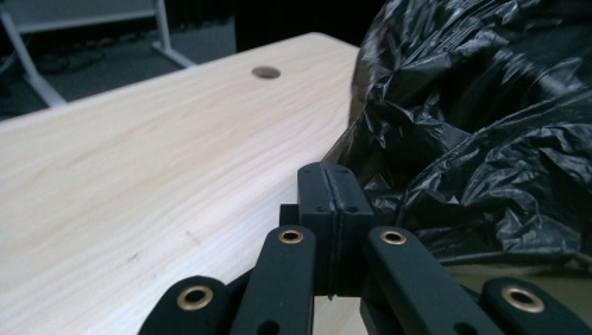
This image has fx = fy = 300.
distance from the surface at x=77, y=211 to the surface at x=292, y=141 is roughly 234 mm
distance from the surface at x=217, y=229 to the surface at x=154, y=57 is roughly 2059 mm
distance from the surface at x=45, y=236 to the surface at x=191, y=239 is roughly 118 mm
The estimated depth of the surface at x=191, y=239 from the camera is 263 mm.
Looking at the surface at x=334, y=98 and the surface at x=45, y=236, what sits nearer the lens is the surface at x=45, y=236.
